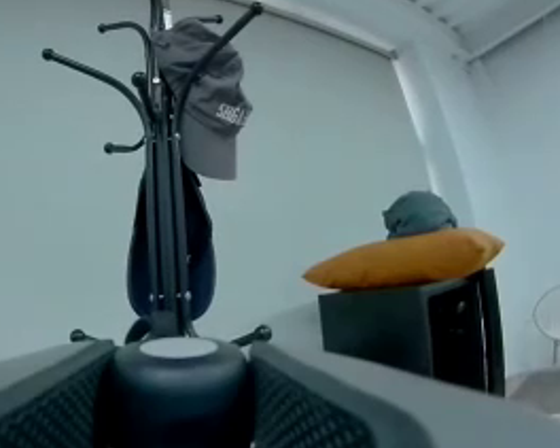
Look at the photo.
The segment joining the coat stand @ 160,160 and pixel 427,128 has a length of 214.4 cm.
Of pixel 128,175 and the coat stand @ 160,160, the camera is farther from pixel 128,175.
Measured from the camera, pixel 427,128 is 214.7 cm away.
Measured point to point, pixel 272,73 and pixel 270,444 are 164.0 cm apart.
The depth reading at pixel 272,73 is 151.3 cm.
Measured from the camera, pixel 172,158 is 45.4 cm away.
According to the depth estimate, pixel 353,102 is 183.8 cm from the camera.
